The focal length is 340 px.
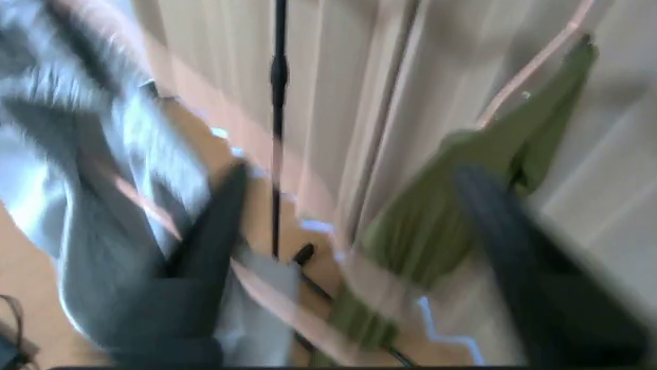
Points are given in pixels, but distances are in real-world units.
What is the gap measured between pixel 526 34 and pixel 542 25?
0.070 ft

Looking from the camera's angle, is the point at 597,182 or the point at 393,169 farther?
the point at 393,169

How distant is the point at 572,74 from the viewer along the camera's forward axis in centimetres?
43.8

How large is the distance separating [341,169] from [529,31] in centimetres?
54.7

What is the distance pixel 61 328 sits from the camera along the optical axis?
1067mm

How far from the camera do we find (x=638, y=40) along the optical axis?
395 mm

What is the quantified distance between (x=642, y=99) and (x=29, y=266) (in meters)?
1.667

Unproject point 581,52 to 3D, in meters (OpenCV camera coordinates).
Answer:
(0.318, -0.166, 0.426)

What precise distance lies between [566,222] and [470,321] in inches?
20.24

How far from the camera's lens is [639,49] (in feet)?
1.310

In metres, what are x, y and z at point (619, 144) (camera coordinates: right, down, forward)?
(0.412, -0.057, 0.479)

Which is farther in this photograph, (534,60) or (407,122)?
(407,122)

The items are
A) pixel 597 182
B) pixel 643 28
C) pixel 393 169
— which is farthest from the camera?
pixel 393 169

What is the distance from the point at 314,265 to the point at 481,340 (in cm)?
55.4

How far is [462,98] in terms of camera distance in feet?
1.927

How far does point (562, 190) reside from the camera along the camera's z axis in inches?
22.80

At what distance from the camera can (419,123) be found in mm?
677

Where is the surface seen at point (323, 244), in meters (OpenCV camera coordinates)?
(-0.017, 0.204, 1.189)

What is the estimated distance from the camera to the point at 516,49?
47.5 cm

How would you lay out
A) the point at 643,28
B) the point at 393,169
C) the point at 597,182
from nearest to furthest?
the point at 643,28, the point at 597,182, the point at 393,169

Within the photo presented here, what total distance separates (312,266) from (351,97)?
618mm

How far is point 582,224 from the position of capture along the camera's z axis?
595mm
